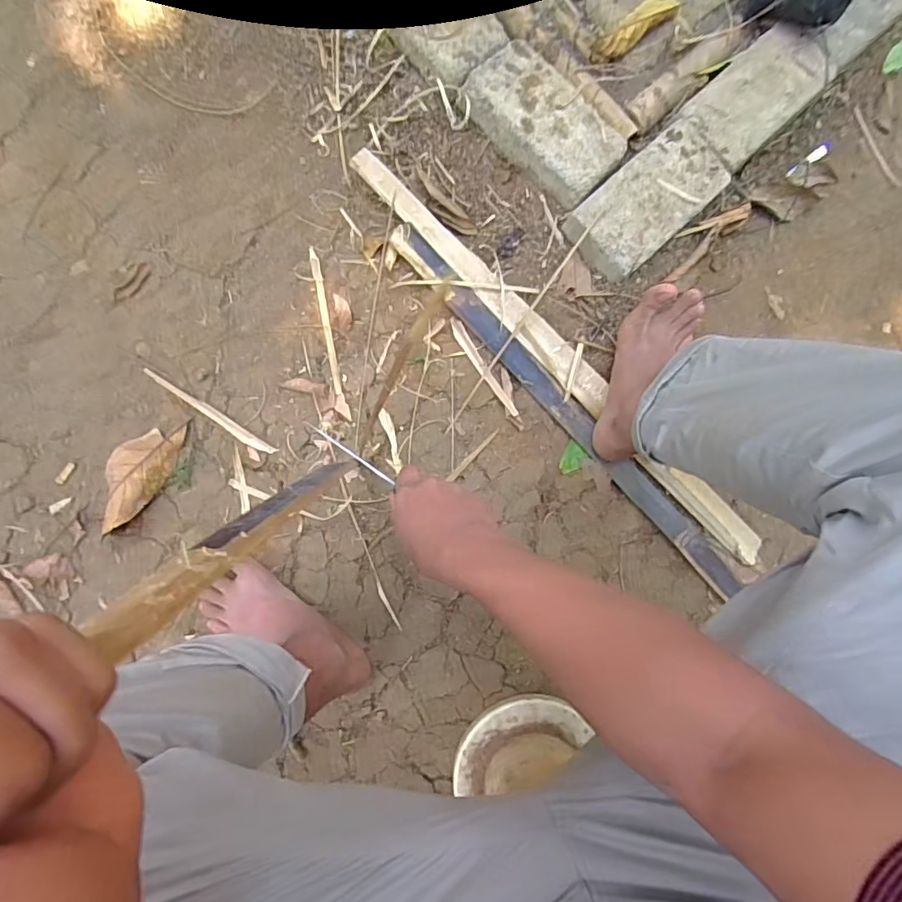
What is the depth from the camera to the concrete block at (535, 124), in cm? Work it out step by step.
Edges: (482, 63), (599, 184)
True size across the line of sight ≈ 21.7 cm
Apparent size = √((599 - 482)² + (184 - 63)²) = 168 px
Focal length ≈ 530 px
Depth = focal length × true size / apparent size = 530 × 21.7 / 168 = 68.5 cm
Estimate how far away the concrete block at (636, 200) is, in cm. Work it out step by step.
Edges: (582, 257), (709, 143)
True size across the line of sight ≈ 22.3 cm
Apparent size = √((709 - 582)² + (257 - 143)²) = 171 px
Depth = focal length × true size / apparent size = 530 × 22.3 / 171 = 69.1 cm
